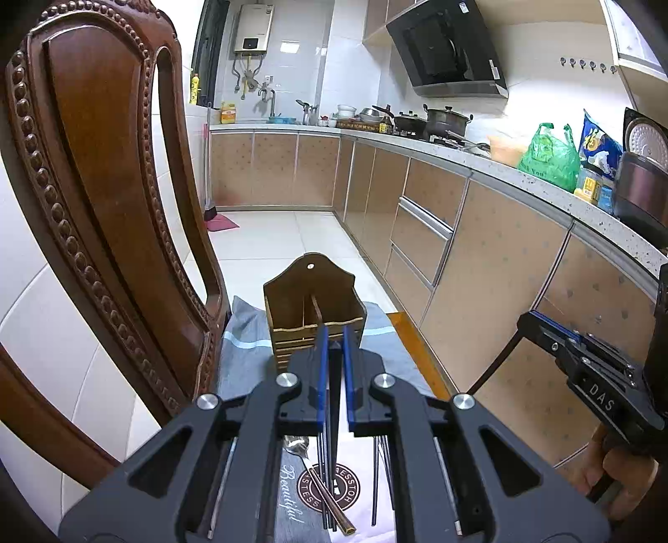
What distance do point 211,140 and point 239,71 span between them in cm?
89.1

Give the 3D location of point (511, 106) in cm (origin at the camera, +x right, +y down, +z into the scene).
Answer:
(96.1, -86.0, 94.2)

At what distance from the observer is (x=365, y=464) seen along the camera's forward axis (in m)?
0.28

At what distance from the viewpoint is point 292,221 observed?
7.007ft

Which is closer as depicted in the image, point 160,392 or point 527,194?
point 160,392

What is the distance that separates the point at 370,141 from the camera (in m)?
1.50

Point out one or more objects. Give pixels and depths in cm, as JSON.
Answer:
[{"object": "cloth", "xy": [246, 334], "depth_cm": 47.7}, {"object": "wooden holder", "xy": [313, 309], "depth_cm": 37.8}]

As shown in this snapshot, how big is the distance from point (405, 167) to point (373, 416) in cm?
121.4

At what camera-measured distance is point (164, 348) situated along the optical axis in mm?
217

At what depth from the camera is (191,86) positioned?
1179 mm

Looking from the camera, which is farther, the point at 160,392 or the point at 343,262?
the point at 343,262

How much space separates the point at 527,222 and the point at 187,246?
5.554 feet

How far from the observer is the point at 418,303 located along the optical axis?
1079mm

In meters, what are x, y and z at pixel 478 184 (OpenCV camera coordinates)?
(0.459, -0.256, 0.698)

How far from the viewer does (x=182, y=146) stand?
299 mm

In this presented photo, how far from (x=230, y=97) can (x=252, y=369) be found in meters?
2.65

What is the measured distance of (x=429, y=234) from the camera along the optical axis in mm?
964

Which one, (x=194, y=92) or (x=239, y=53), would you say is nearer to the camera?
(x=194, y=92)
